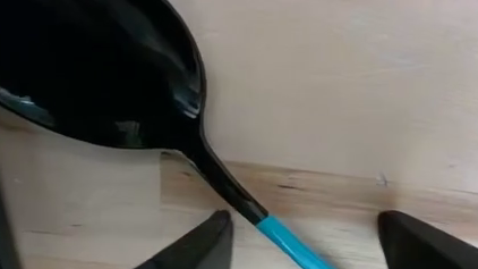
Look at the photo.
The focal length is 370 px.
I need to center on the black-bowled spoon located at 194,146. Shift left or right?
Left
